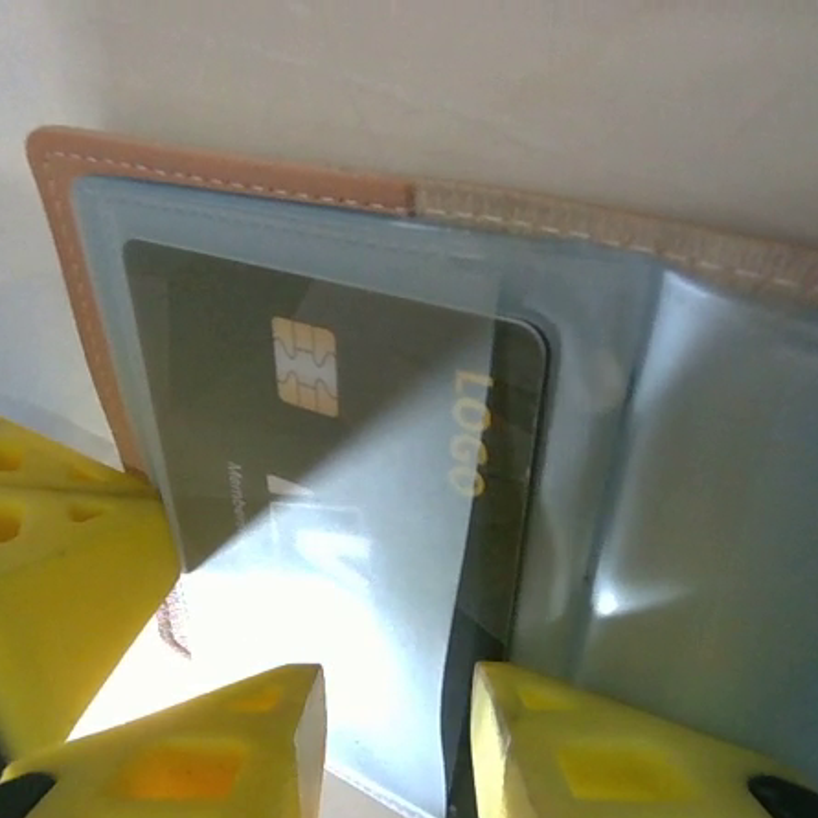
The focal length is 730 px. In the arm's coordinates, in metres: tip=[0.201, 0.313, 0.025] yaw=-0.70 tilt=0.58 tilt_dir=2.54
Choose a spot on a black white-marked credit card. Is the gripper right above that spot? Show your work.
Black white-marked credit card: pixel (346, 427)
Spot straight below the gripper: (418, 677)
Gap right in the picture ≈ -0.010 m
Gap up in the picture ≈ 0.036 m
Picture right, in the arm's axes = (cos(yaw), sin(yaw)) = (cos(-0.70), sin(-0.70)) = (0.765, -0.644)
Picture up, in the arm's axes = (-sin(yaw), cos(yaw)) = (0.644, 0.765)
Move = gap right × picture right + gap up × picture up = -0.010 × (0.765, -0.644) + 0.036 × (0.644, 0.765) = (0.016, 0.034) m
Goal = tip + move = (0.201, 0.313) + (0.016, 0.034) = (0.217, 0.347) m
Length of the move = √(0.016² + 0.034²) = 0.038 m
Lined up (within 0.02 m)? 0.038 ≥ 0.02, so no
